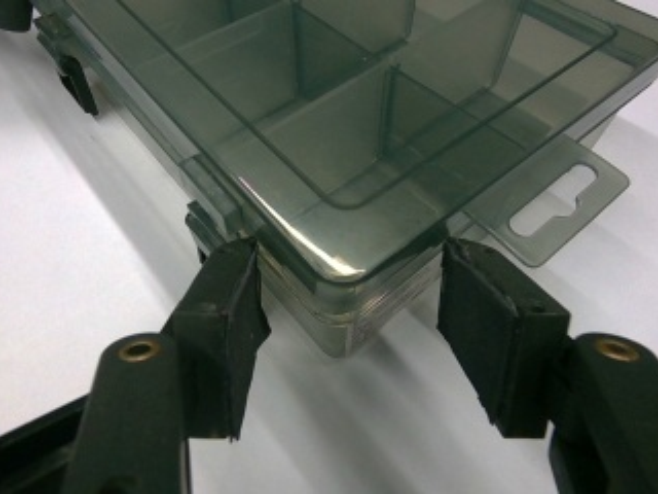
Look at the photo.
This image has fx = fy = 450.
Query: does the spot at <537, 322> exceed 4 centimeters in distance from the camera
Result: Yes
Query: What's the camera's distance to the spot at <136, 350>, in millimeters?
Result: 63 millimeters
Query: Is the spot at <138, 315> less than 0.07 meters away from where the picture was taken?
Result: No
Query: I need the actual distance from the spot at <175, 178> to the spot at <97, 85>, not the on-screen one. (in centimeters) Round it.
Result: 7 centimeters
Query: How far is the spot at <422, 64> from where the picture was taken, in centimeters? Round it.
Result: 13 centimeters
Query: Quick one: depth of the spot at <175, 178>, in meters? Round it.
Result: 0.16 meters
